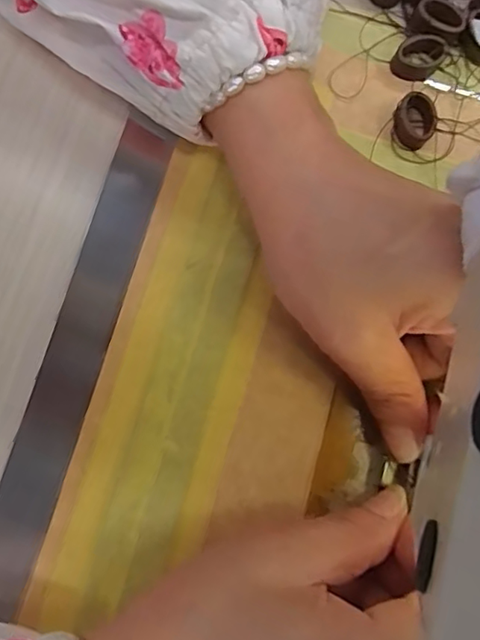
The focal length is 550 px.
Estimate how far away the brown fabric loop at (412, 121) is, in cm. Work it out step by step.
Opposite edges: (414, 91), (414, 152)
Physical size ≈ 2.4 cm
Size in the image = 152 - 91 = 61 px
Distance = focal length * physical size / size in the image = 550 * 2.4 / 61 = 21.6 cm
